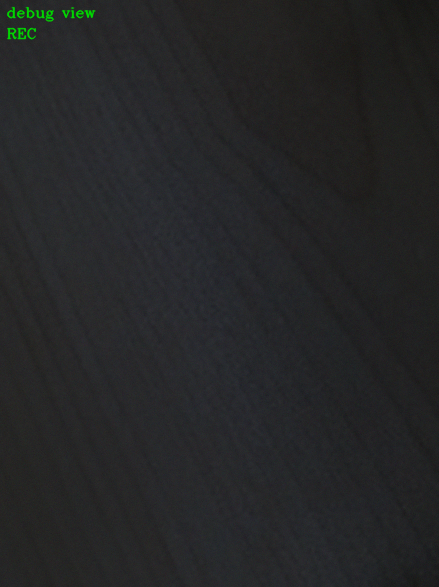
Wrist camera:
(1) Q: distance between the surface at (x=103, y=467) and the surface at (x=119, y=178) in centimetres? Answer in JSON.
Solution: {"result_cm": 5}
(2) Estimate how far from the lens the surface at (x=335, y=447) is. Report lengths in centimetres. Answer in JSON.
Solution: {"result_cm": 10}
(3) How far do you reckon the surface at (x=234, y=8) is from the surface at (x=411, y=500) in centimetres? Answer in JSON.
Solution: {"result_cm": 8}
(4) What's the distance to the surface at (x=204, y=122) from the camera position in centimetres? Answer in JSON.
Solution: {"result_cm": 12}
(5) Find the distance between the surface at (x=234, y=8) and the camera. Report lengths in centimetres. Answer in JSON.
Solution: {"result_cm": 12}
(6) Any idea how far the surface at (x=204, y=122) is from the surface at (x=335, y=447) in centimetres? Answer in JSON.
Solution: {"result_cm": 5}
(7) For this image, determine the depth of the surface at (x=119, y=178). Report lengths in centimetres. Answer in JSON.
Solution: {"result_cm": 12}
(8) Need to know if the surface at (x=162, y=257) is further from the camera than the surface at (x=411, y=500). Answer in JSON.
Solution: {"result": true}
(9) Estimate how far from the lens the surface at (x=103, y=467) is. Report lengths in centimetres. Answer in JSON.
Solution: {"result_cm": 12}
